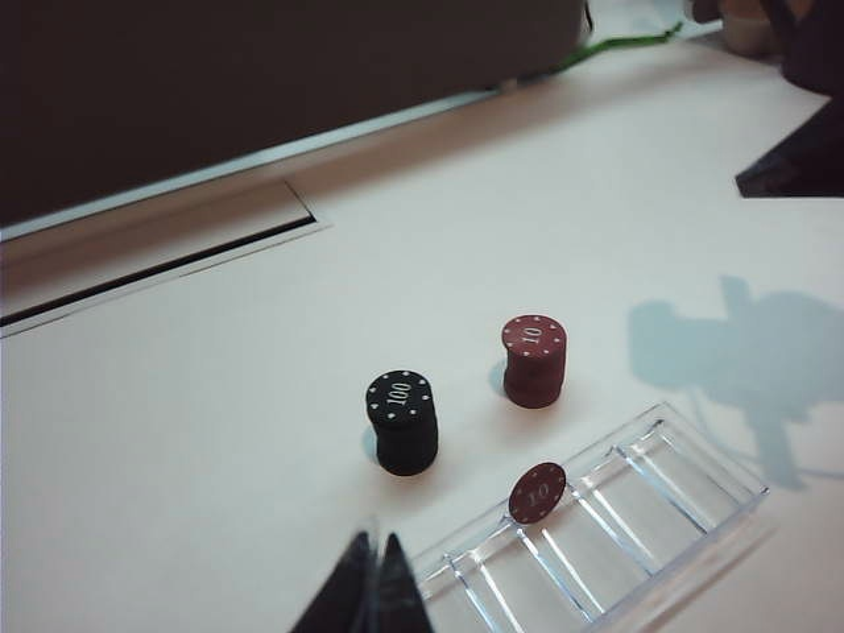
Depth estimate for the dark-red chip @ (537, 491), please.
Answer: Roughly 0.328 metres.
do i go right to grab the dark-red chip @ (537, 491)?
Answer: Yes.
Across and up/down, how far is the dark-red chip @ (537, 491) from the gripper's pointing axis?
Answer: Right by 0.064 metres and down by 0.163 metres.
